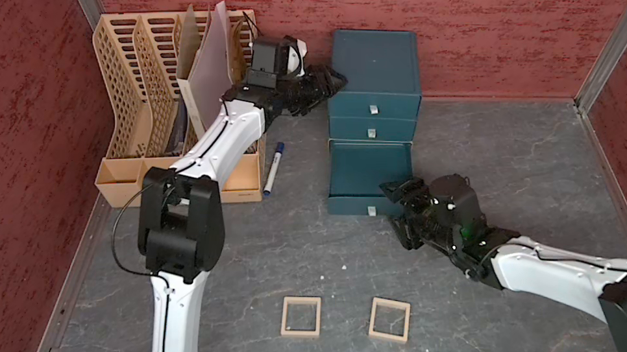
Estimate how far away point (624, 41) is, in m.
1.101
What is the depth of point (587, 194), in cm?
105.9
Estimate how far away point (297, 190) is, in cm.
105.9
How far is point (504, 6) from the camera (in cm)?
105.5
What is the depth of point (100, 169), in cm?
97.2
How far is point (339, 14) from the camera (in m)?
1.074
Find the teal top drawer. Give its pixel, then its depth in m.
(401, 105), 0.962 m
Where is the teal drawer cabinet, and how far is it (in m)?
(379, 100), 0.963 m
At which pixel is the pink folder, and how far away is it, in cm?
(211, 76), 93.0 cm
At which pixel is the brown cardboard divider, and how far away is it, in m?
(187, 25), 0.995 m
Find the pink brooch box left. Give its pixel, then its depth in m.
(300, 316), 0.880 m
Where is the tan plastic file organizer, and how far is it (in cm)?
(138, 52), 99.1 cm
